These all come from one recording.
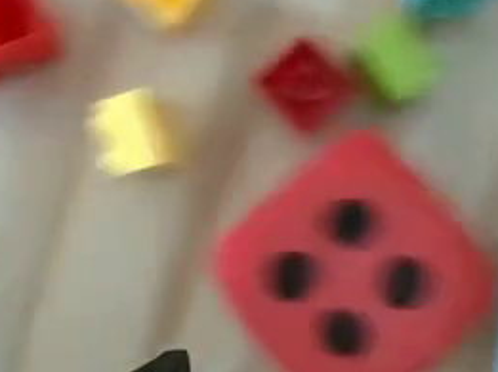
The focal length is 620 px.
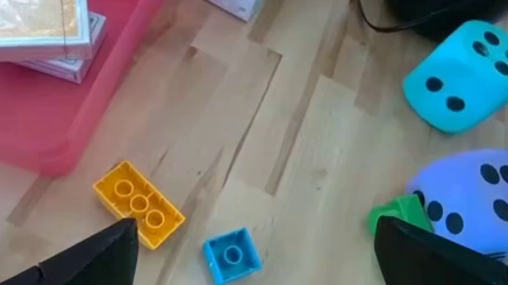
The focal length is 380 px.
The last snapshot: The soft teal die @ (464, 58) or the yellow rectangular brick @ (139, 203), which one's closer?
yellow rectangular brick
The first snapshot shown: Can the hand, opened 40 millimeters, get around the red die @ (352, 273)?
no
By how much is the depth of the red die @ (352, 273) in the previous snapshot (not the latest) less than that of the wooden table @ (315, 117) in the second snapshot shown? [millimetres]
166
